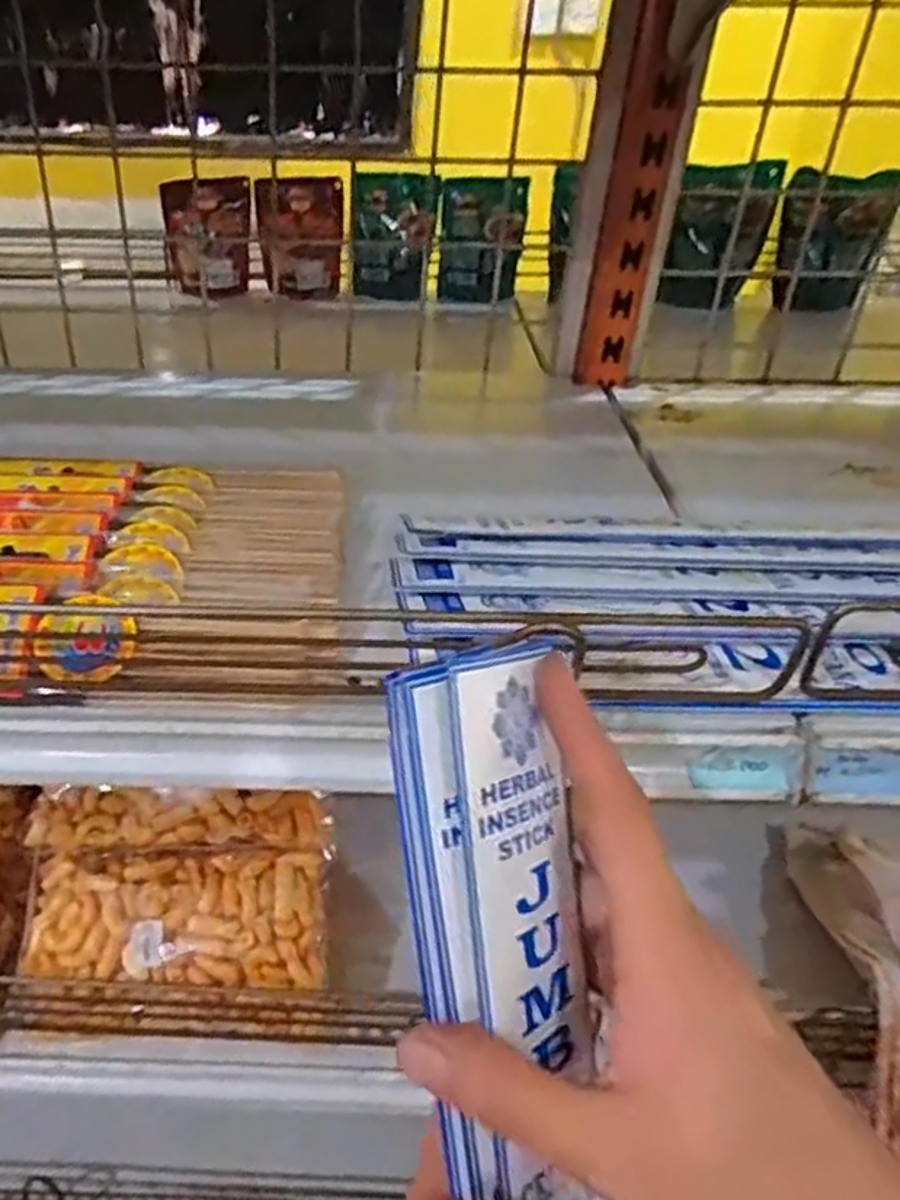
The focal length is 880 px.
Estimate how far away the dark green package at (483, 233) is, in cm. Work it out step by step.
Endpoints: (483, 177), (483, 304)
True size ≈ 13.0 cm
Apparent size = 304 - 177 = 127 px
Depth = focal length * true size / apparent size = 880 * 13.0 / 127 = 90.1 cm
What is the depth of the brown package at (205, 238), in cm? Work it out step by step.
Endpoints: (208, 178), (208, 298)
True size ≈ 12.3 cm
Apparent size = 298 - 178 = 120 px
Depth = focal length * true size / apparent size = 880 * 12.3 / 120 = 90.2 cm
